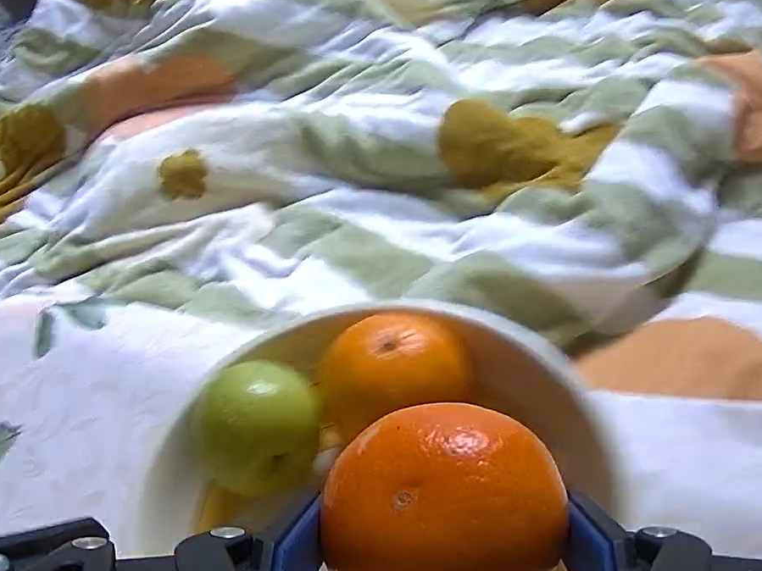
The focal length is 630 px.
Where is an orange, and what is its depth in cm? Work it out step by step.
Pixel: (446, 503)
Edges: (320, 521), (567, 521)
Size in the image = 567 − 320 = 247 px
Physical size ≈ 4.8 cm
Distance = focal length × physical size / size in the image = 630 × 4.8 / 247 = 12.2 cm
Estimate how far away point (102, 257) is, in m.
0.64
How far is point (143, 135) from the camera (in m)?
0.68
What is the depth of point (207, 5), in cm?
71.3
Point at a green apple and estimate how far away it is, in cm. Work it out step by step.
Pixel: (258, 418)
Edges: (243, 363), (274, 490)
Size in the image = √((274 − 243)² + (490 − 363)²) = 131 px
Physical size ≈ 5.0 cm
Distance = focal length × physical size / size in the image = 630 × 5.0 / 131 = 24.0 cm
